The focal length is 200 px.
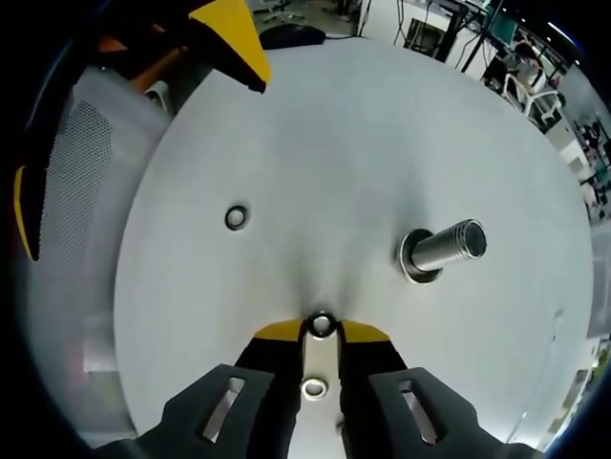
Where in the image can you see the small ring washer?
(322, 324)

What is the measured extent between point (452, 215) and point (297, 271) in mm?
135

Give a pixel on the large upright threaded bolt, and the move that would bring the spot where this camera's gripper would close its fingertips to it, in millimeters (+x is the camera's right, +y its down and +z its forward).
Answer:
(444, 247), offset (60, -55, -42)

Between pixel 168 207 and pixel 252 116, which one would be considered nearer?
pixel 168 207

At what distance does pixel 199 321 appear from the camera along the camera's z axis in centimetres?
12.2

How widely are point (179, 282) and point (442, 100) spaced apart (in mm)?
349

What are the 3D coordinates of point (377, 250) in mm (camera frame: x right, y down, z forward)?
(45, 11, 135)

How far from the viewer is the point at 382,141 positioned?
15.9 cm

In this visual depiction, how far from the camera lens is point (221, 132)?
0.539 ft

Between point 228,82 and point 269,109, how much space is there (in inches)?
3.82

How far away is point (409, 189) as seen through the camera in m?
0.15

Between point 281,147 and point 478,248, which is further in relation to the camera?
point 281,147

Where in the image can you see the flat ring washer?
(236, 218)

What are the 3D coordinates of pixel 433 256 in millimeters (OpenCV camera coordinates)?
(64, 12, 94)

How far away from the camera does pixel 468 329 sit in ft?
0.38

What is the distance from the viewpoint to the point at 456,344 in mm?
114

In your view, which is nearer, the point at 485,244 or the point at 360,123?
the point at 485,244

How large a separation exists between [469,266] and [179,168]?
0.27m

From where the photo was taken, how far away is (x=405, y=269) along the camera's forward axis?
0.12 metres

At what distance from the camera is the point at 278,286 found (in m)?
0.13
